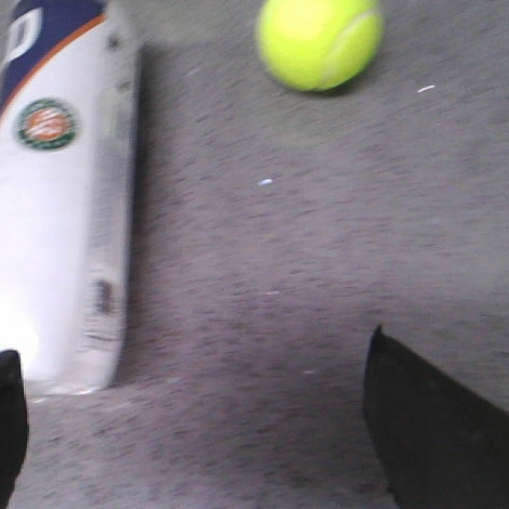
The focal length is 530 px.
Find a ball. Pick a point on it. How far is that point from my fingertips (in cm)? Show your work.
Where the fingertips would meet: at (198, 382), depth ~ 11.7 cm
Ball: at (316, 35), depth ~ 29.0 cm
Forward = object depth - fingertip depth = 29.0 - 11.7 = 17.3 cm
Right of the fingertips ~ 6.8 cm
Down from the fingertips ~ -14.1 cm
Straight-line distance = sqrt(forward**2 + right**2 + down**2) = sqrt(17.3**2 + 6.8**2 + (-14.1)**2) = 23.3 cm
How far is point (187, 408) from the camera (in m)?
0.27
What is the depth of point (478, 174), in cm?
30.8
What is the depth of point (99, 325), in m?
0.23
